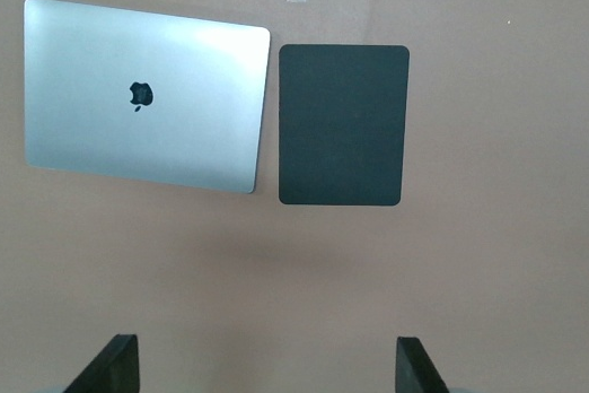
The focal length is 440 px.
The physical width of the silver laptop near (146, 96) comes out to 21.0 cm.
The estimated depth of the silver laptop near (146, 96) from the camera is 55.2 cm.
Taking its longest dimension, the silver laptop near (146, 96) measures about 30.2 cm.
